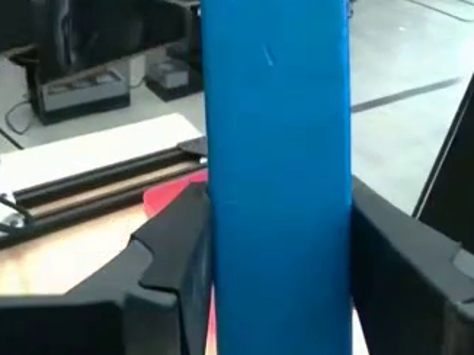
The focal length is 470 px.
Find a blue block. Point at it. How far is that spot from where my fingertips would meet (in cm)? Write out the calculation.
Where the fingertips would meet: at (284, 201), depth ≈ 10.9 cm
Blue block: at (274, 29), depth ≈ 9.7 cm
Forward = object depth − fingertip depth = 9.7 − 10.9 = -1.2 cm
Right of the fingertips ≈ -0.3 cm
Down from the fingertips ≈ -3.7 cm
Straight-line distance = √(forward² + right² + down²) = √((-1.2)² + (-0.3)² + (-3.7)²) = 3.9 cm
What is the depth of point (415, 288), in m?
0.070
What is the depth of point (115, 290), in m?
0.058
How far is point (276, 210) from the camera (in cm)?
9.7
